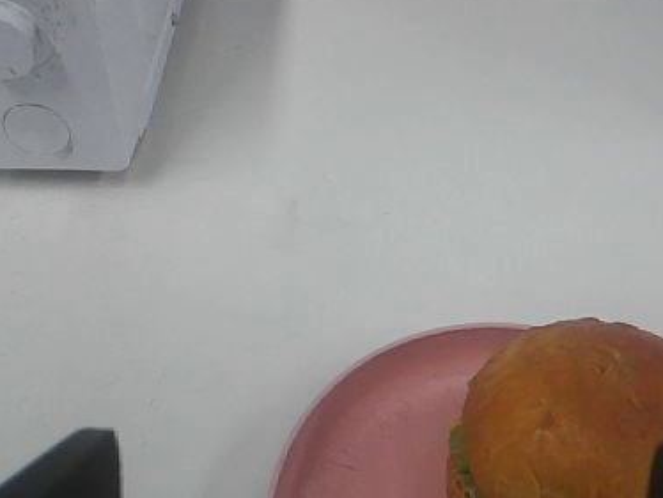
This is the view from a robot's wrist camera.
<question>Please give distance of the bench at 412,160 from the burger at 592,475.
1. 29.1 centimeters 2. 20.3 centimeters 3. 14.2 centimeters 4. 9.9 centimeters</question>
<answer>1</answer>
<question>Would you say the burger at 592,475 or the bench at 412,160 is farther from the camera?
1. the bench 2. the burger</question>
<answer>1</answer>
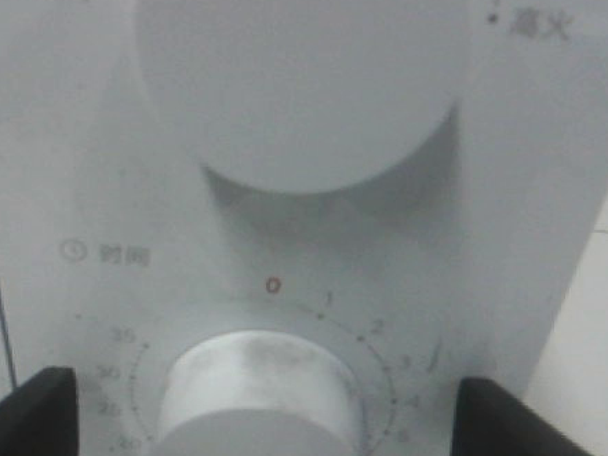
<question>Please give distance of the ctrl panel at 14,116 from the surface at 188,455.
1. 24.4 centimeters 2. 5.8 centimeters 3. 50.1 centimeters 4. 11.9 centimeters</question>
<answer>2</answer>
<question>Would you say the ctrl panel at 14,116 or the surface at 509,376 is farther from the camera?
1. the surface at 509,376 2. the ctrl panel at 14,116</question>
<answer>1</answer>
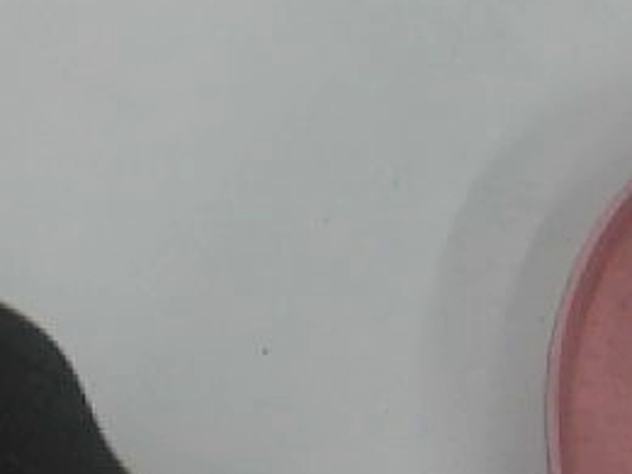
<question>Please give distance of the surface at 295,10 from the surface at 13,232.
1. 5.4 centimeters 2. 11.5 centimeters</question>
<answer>2</answer>
